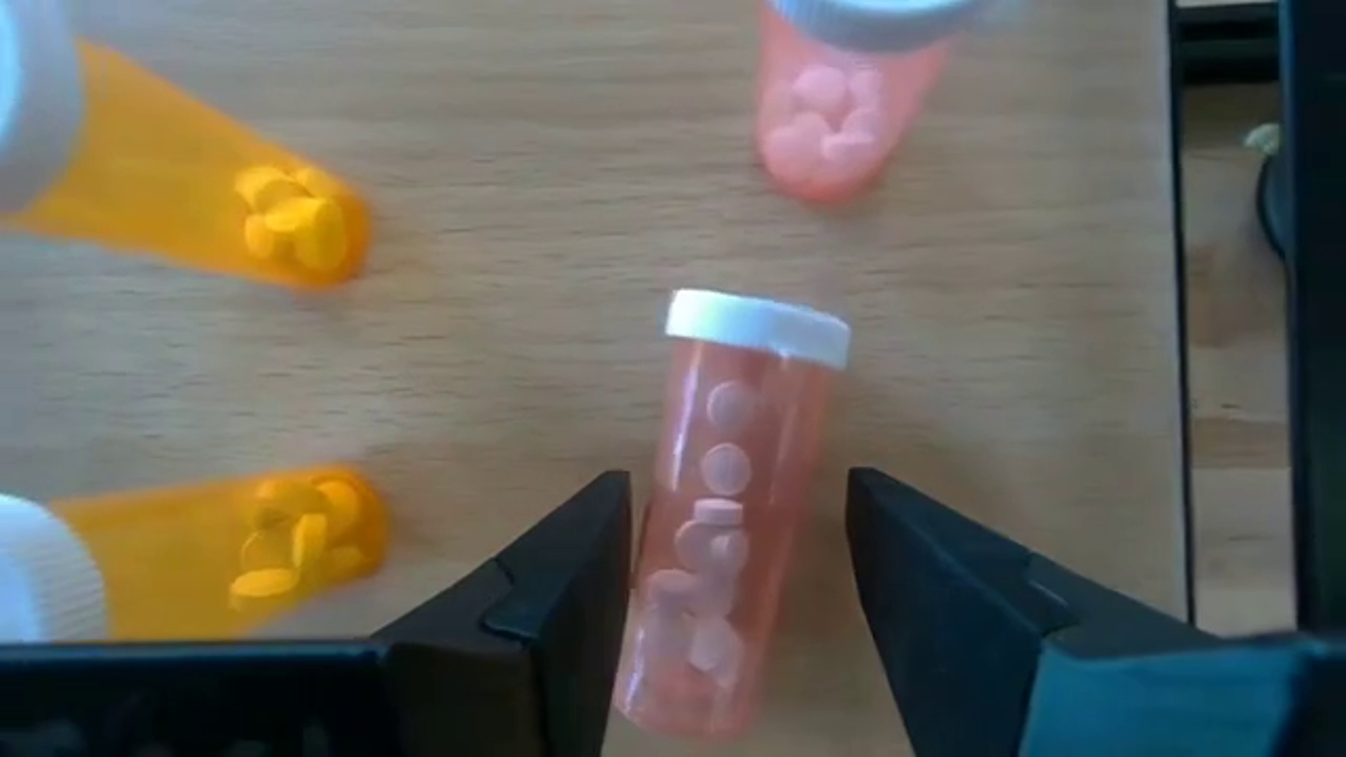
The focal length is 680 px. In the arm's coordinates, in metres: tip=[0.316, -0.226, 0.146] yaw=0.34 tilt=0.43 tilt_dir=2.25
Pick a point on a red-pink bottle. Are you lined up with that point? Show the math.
Red-pink bottle: at (724, 505)
Spot straight below the gripper: (752, 494)
Gap right in the image ≈ -0.003 m
Gap up in the image ≈ 0.000 m
Image right, in the arm's axes = (cos(yaw), sin(yaw)) = (cos(0.34), sin(0.34)) = (0.943, 0.333)
Image up, in the arm's axes = (-sin(yaw), cos(yaw)) = (-0.333, 0.943)
Move = gap right × image right + gap up × image up = -0.003 × (0.943, 0.333) + 0.000 × (-0.333, 0.943) = (-0.003, -0.001) m
Target = tip + move = (0.316, -0.226) + (-0.003, -0.001) = (0.313, -0.227) m
Distance to move = √((-0.003)² + (-0.001)²) = 0.003 m
Lined up (within 0.02 m)? 0.003 < 0.02, so yes
